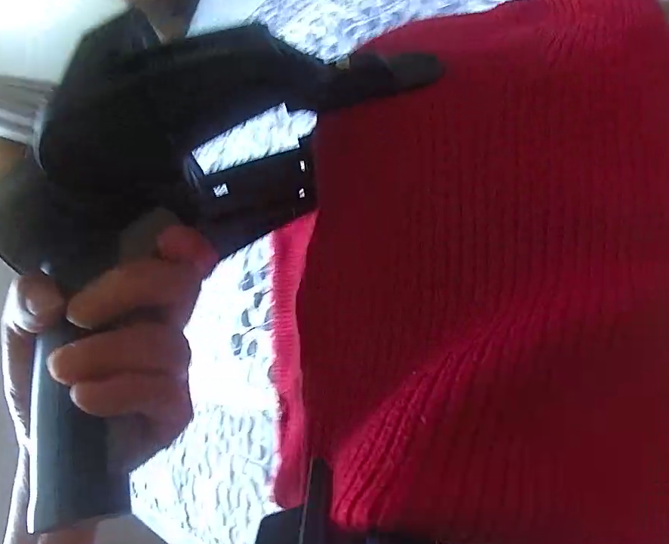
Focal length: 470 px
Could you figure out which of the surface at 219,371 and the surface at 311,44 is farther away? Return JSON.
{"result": "surface at 311,44"}
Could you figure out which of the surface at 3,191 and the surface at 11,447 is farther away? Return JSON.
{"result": "surface at 11,447"}
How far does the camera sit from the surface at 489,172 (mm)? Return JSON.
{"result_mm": 162}
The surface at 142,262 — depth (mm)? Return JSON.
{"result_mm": 155}
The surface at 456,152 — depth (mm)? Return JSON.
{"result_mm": 166}
